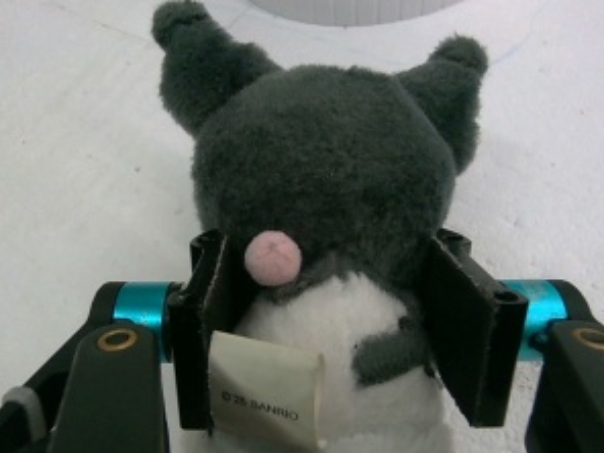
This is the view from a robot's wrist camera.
Q1. Width of the small cream fabric tag please.
A1. 1.9 centimeters.

Q2. Give me the direct distance from the grey-and-white plush toy located at (327, 205) to the small cream fabric tag located at (268, 390).
A2. 3.1 centimeters.

Q3. Let me know the depth of the dark grey plush toy located at (327, 174).
A3. 7.1 centimeters.

